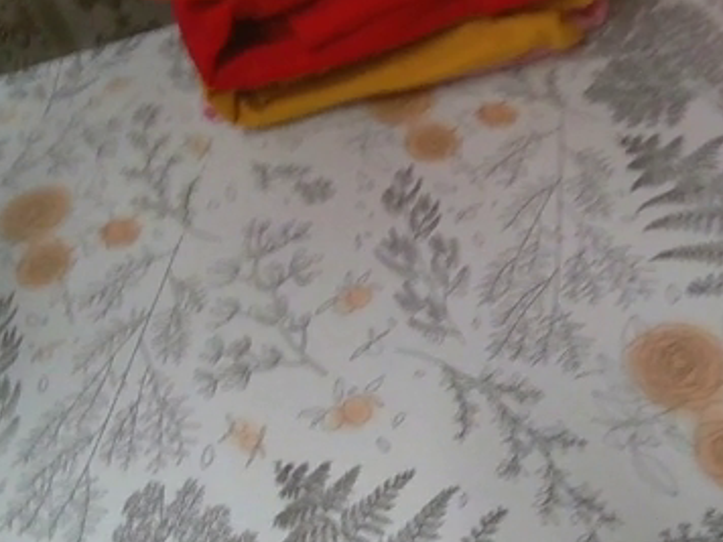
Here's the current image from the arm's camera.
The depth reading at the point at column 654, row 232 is 0.35 metres.
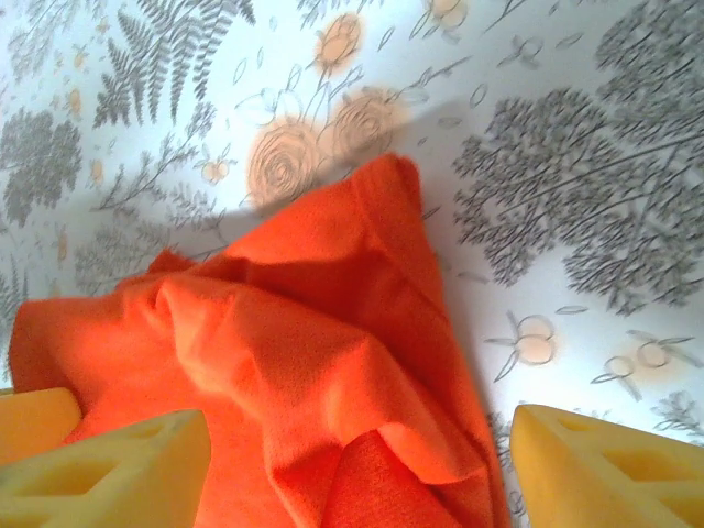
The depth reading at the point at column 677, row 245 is 0.11 metres.
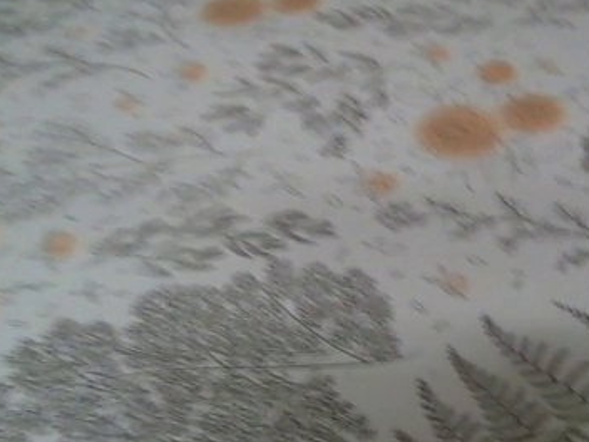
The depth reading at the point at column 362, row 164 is 0.31 metres.
